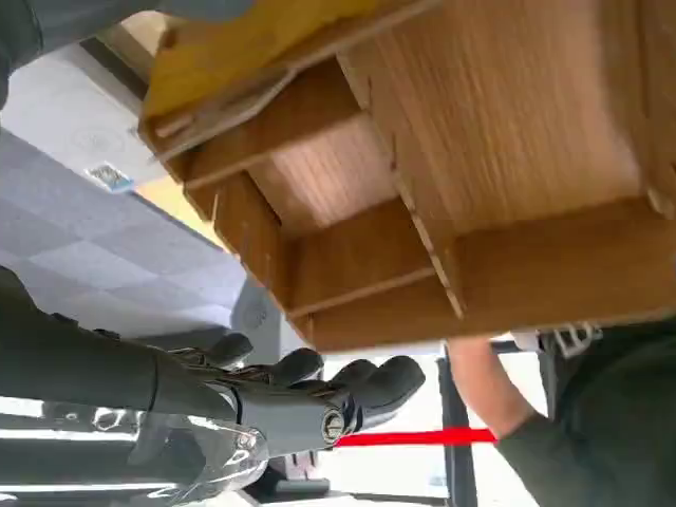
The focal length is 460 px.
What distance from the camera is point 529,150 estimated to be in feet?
0.768

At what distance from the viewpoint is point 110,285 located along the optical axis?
7.858 ft

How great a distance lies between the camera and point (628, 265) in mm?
230

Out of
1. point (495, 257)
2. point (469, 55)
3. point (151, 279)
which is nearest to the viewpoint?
point (469, 55)

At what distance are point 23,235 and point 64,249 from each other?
0.182 metres

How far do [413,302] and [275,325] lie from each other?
112.3cm

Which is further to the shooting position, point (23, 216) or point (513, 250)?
point (23, 216)

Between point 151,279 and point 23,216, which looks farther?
point 151,279

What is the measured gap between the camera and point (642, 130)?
21.3 cm

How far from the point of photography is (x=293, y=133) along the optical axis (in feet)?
0.652

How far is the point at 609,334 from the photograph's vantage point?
0.825 meters

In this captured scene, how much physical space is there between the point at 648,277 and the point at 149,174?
0.291 m

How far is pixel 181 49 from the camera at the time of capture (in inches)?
8.66

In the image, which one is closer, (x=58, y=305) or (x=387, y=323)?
(x=387, y=323)

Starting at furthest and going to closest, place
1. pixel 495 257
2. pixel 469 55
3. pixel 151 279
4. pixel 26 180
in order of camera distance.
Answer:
pixel 151 279 > pixel 26 180 > pixel 495 257 > pixel 469 55

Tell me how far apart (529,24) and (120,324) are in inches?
128.27

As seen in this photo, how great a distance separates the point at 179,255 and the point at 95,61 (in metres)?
1.953

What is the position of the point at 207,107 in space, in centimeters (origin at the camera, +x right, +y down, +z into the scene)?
(-5.7, -6.3, 19.4)

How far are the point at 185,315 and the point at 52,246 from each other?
990mm

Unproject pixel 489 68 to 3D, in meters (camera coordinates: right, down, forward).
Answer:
(0.067, -0.082, 0.209)

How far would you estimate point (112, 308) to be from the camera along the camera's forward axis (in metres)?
2.722

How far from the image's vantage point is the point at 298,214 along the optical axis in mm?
289

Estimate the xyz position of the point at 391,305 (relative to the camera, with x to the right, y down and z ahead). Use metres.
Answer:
(0.032, 0.032, 0.281)
